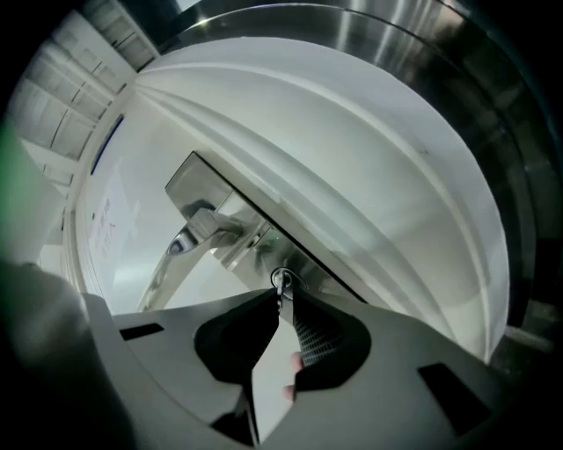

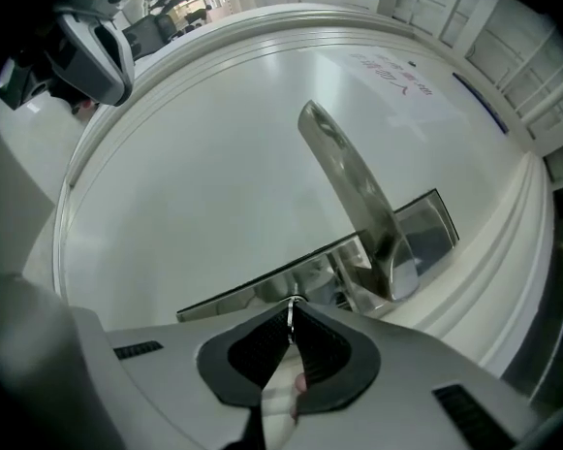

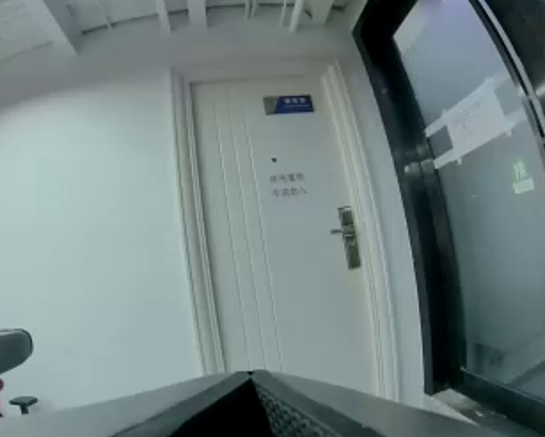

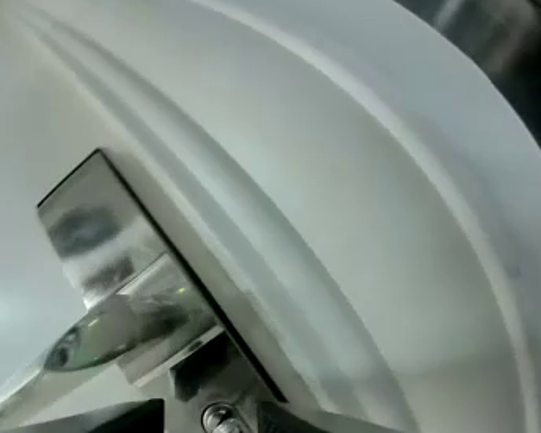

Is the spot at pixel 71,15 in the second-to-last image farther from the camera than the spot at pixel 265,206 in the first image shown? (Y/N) Y
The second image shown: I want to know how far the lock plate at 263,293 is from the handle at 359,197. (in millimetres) approximately 107 millimetres
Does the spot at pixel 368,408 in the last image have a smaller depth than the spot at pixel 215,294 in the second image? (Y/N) Y
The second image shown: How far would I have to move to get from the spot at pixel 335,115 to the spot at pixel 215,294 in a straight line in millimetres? approximately 256 millimetres
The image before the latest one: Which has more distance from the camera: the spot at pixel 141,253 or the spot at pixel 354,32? the spot at pixel 354,32
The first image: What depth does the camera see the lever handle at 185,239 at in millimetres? approximately 72 millimetres
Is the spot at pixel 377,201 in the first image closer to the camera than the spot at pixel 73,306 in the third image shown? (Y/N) Y
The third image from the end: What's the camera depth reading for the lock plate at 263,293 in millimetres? approximately 121 millimetres
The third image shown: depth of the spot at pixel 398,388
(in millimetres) approximately 1276 millimetres
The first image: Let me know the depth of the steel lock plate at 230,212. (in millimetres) approximately 124 millimetres
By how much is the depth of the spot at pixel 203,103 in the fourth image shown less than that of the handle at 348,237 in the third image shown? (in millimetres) 1294 millimetres
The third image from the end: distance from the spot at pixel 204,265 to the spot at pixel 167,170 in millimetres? approximately 157 millimetres
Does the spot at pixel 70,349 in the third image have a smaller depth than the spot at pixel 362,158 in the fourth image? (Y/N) N
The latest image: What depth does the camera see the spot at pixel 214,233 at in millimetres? approximately 109 millimetres
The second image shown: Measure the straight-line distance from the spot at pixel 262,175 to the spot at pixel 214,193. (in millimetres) approximately 59 millimetres
